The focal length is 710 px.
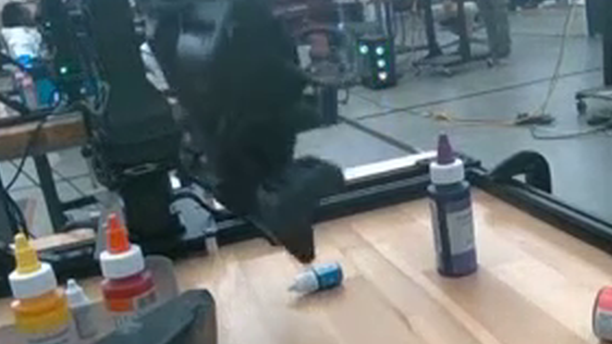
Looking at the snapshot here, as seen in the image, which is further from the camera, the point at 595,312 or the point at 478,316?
the point at 478,316

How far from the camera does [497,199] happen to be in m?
0.753

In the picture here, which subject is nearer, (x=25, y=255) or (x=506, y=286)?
(x=25, y=255)

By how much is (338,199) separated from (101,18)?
312 mm

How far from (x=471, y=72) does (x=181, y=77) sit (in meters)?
4.443

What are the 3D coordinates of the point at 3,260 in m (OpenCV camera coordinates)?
(-0.302, 0.090, 0.722)

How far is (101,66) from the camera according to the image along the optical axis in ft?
2.225

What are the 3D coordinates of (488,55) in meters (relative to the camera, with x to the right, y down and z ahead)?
(1.244, -0.782, 4.739)

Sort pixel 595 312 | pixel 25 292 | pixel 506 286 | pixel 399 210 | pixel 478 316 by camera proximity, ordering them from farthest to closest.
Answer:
pixel 399 210
pixel 506 286
pixel 478 316
pixel 25 292
pixel 595 312

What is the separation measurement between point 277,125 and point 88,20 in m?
0.294

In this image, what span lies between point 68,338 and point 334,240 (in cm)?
30.8

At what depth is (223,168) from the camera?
1.668ft

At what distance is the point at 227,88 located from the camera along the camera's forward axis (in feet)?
1.375

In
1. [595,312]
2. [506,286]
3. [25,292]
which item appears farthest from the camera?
[506,286]

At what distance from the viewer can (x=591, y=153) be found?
342.0 cm

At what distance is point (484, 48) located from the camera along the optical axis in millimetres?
4875

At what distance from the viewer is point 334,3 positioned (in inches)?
181.97

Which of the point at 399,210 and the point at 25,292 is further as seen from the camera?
the point at 399,210

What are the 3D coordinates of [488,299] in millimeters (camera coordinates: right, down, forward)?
(143, 100, 535)

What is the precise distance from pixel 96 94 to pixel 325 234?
10.49 inches

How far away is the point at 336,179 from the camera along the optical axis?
49.0cm

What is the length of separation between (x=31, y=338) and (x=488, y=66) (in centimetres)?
456.5

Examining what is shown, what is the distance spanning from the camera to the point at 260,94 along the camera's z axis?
16.82 inches
